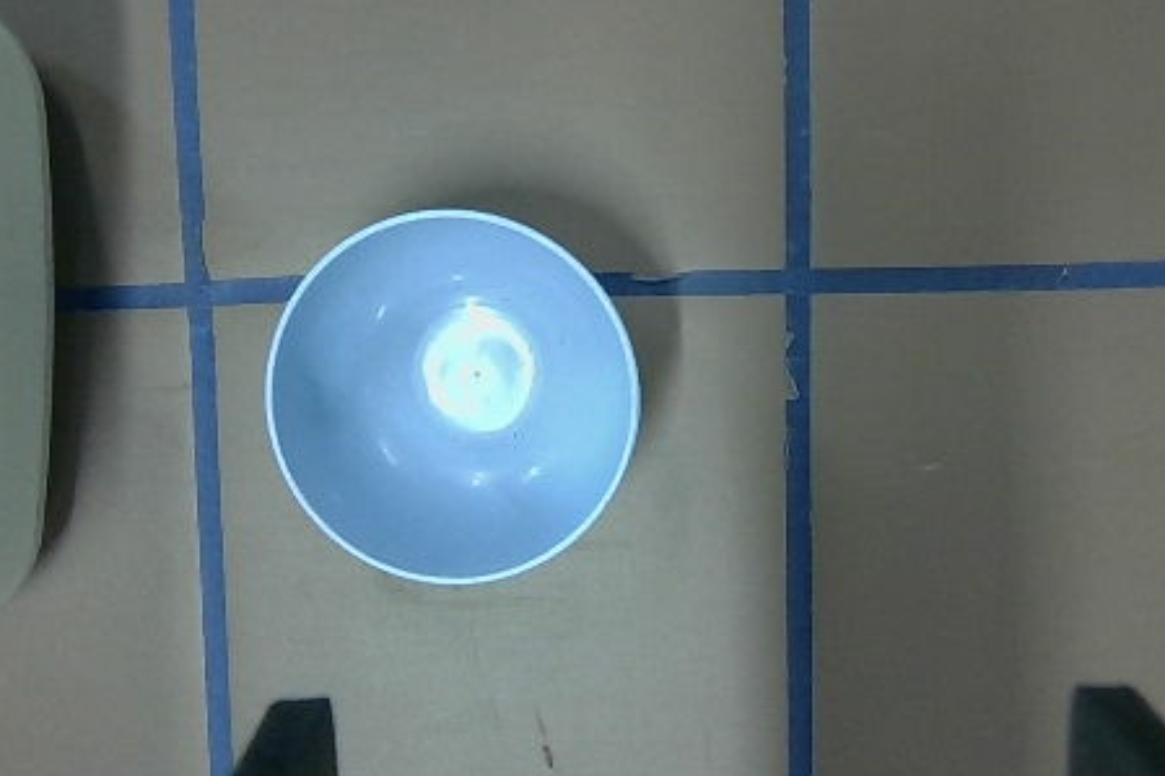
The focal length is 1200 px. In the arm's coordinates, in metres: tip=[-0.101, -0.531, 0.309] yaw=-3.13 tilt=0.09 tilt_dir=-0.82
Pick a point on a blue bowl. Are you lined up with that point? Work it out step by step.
Blue bowl: pixel (452, 385)
Spot straight below the gripper: (689, 396)
Error right in the picture ≈ -0.094 m
Error up in the picture ≈ 0.006 m
Picture right, in the arm's axes = (cos(yaw), sin(yaw)) = (cos(-3.13), sin(-3.13)) = (-1.000, -0.012)
Picture up, in the arm's axes = (-sin(yaw), cos(yaw)) = (0.012, -1.000)
Move = error right · picture right + error up · picture up = -0.094 · (-1.000, -0.012) + 0.006 · (0.012, -1.000) = (0.094, -0.005) m
New position = tip + move = (-0.101, -0.531) + (0.094, -0.005) = (-0.007, -0.536) m
Distance to move = √(0.094² + (-0.005)²) = 0.094 m
Lined up (within 0.02 m)? 0.094 ≥ 0.02, so no
